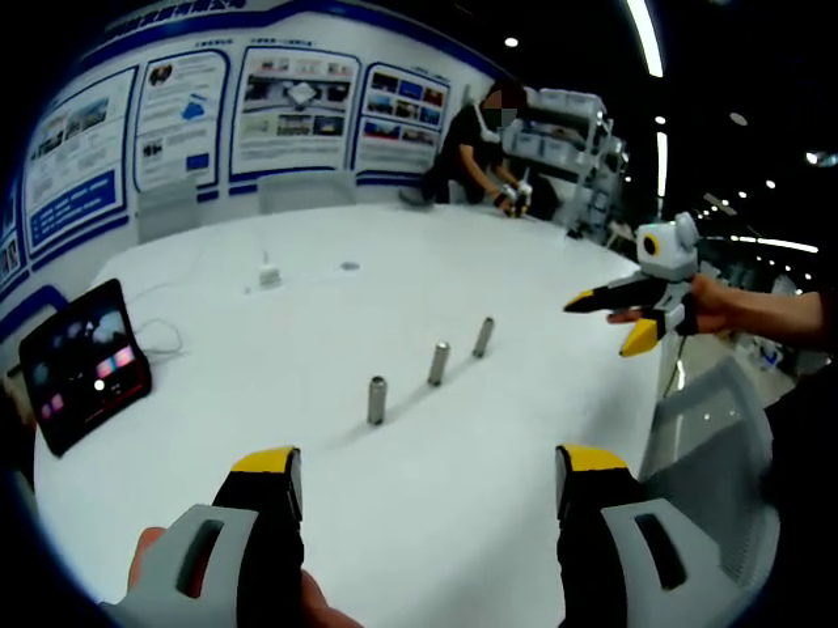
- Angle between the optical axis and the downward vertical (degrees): 58
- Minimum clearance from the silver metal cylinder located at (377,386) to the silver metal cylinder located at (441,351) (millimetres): 73
